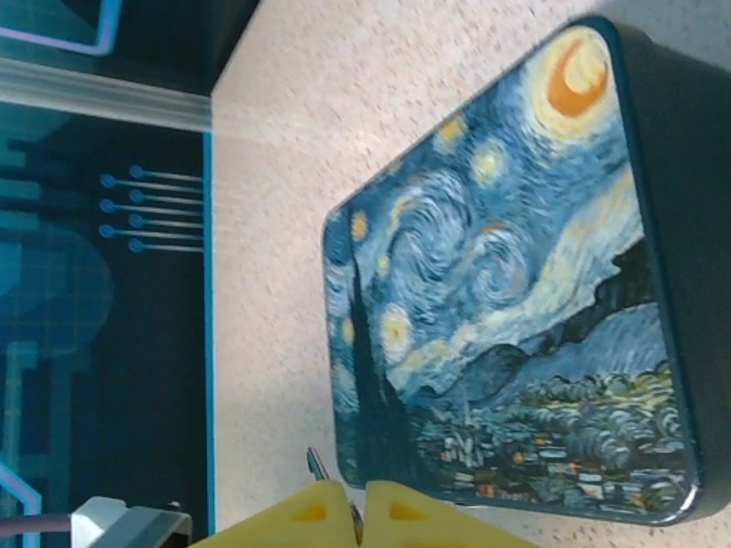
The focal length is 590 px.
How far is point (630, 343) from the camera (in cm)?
13.5
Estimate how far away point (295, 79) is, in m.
0.540
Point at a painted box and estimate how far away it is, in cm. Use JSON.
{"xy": [576, 319], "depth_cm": 15.0}
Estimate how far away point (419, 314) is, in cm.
21.4
